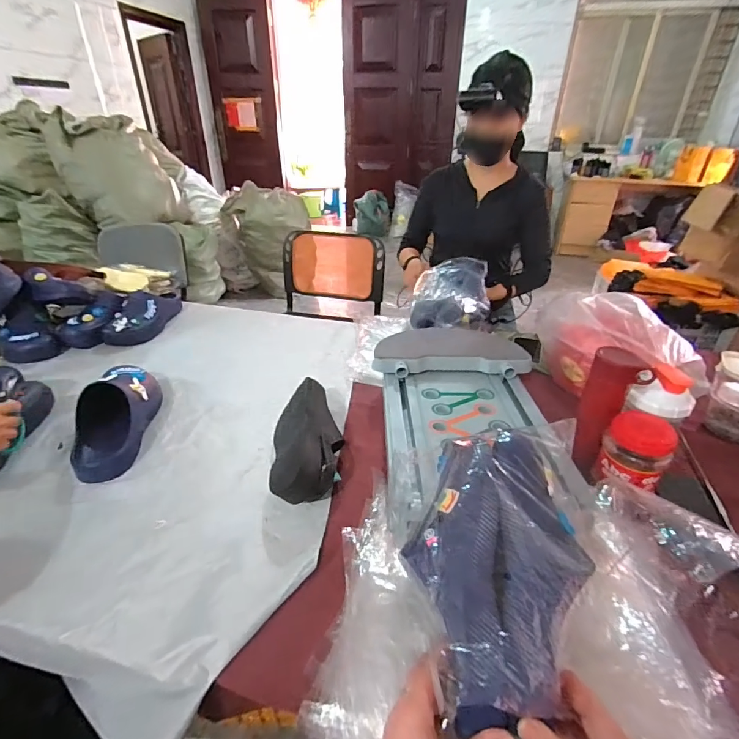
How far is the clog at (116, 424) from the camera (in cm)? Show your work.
Endpoints: (136, 366), (82, 482)
True span ≈ 24.9 cm
Apparent span = √((136 − 82)² + (482 − 366)²) = 128 px
Focal length ≈ 410 px
Distance = focal length × true span / apparent span = 410 × 24.9 / 128 = 79.8 cm
